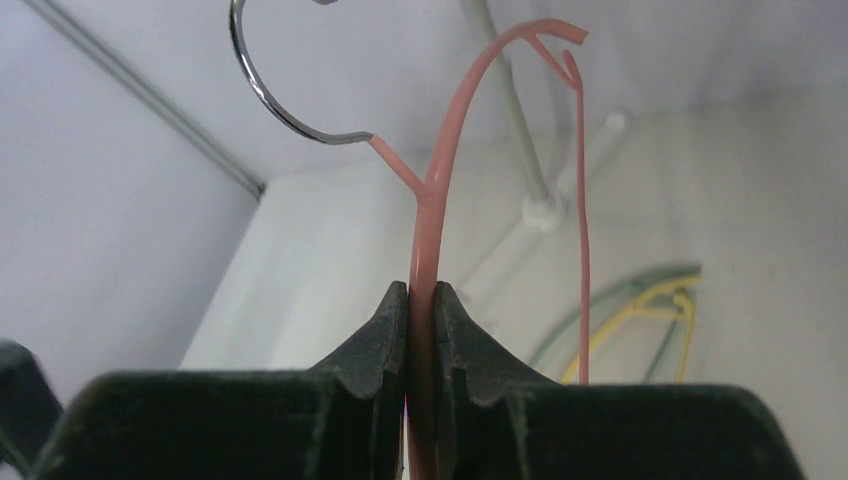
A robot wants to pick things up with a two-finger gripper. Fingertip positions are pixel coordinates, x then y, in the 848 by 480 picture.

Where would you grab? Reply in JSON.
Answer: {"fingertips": [[669, 340], [705, 339]]}

